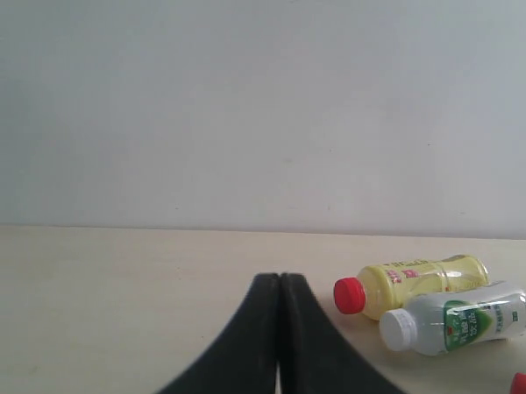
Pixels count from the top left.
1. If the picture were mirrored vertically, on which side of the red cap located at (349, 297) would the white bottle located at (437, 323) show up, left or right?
right
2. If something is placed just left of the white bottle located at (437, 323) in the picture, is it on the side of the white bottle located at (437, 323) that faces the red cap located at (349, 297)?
yes
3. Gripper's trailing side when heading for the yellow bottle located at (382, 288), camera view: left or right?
left
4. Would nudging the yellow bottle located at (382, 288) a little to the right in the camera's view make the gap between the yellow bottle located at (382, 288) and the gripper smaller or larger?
larger
